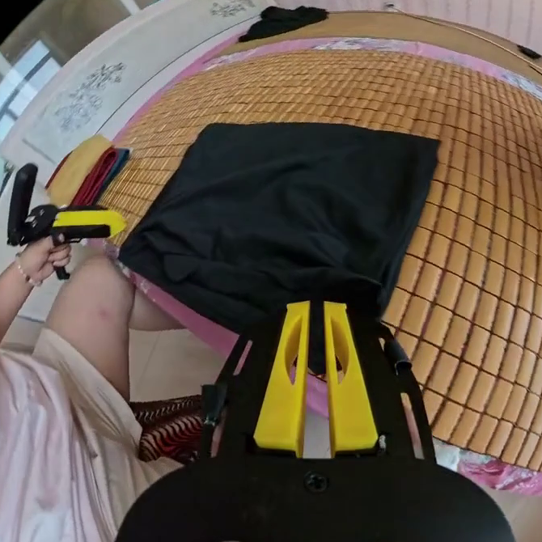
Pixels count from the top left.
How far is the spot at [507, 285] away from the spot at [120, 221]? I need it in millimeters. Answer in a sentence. distance from the spot at [507, 285] to the spot at [120, 221] is roughly 631 mm
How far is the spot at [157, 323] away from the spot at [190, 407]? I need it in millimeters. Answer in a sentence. distance from the spot at [157, 323] to the spot at [190, 407] is roughly 217 mm
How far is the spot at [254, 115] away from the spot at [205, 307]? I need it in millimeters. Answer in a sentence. distance from the spot at [254, 115] to the spot at [205, 307] is roughly 393 mm
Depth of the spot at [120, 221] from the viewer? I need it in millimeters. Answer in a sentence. Along the camera's viewing axis, the spot at [120, 221] is 430 mm out.
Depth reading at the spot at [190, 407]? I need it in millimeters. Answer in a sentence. The photo places the spot at [190, 407] at a depth of 385 mm.
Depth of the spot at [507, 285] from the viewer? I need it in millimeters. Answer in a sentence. The distance from the camera to the spot at [507, 285] comes out to 145 mm.
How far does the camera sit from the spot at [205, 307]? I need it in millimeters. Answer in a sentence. The distance between the lens and the spot at [205, 307] is 255 mm.
